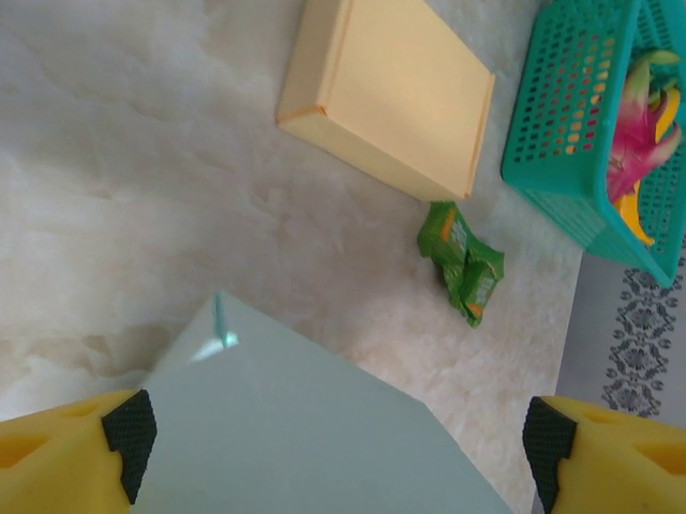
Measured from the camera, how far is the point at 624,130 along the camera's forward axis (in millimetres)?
414

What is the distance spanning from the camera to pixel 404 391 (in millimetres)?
361

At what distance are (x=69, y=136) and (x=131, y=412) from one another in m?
0.148

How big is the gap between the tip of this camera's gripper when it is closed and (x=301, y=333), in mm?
187

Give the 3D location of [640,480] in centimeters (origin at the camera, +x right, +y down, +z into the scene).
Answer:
(4.4, 3.2, 6.0)

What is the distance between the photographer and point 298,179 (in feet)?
0.864

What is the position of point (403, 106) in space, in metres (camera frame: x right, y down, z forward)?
(0.042, -0.095, 0.258)

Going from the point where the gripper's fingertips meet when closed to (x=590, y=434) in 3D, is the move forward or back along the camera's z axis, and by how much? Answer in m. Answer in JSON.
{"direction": "back", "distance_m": 0.022}

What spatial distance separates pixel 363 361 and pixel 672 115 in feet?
1.617

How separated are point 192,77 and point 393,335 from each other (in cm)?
23.4

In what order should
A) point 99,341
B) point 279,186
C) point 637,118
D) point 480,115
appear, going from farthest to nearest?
point 637,118 > point 480,115 > point 279,186 > point 99,341

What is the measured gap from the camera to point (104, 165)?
19.1 cm

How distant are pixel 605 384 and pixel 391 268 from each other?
495 mm

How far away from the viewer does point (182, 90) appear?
21.1 centimetres

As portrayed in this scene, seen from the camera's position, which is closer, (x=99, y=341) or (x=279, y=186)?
(x=99, y=341)

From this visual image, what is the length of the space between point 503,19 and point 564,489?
0.438 metres

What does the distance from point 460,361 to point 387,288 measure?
141 millimetres

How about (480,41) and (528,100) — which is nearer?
(480,41)

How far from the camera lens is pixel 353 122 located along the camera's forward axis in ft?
0.765

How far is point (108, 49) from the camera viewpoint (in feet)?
0.614

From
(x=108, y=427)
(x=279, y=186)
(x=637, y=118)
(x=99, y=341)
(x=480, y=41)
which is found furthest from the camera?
(x=637, y=118)

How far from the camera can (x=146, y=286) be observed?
0.209 meters

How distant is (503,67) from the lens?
40.9cm

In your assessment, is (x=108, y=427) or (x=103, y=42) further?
(x=103, y=42)

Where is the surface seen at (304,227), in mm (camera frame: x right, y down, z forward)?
(-20, -21, 271)

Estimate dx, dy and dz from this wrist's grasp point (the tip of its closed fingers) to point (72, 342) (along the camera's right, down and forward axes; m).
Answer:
(-0.121, 0.003, 0.096)

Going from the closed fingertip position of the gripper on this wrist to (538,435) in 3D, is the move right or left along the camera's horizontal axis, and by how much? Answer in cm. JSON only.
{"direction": "right", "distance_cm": 4.2}
